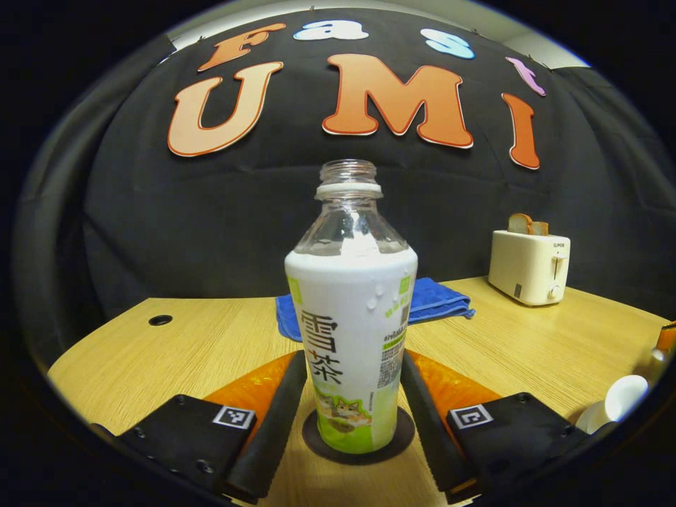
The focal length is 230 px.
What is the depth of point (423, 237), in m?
0.277
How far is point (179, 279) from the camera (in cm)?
25.1
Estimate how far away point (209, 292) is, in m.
0.263
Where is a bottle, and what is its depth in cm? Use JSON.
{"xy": [352, 259], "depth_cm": 5.2}
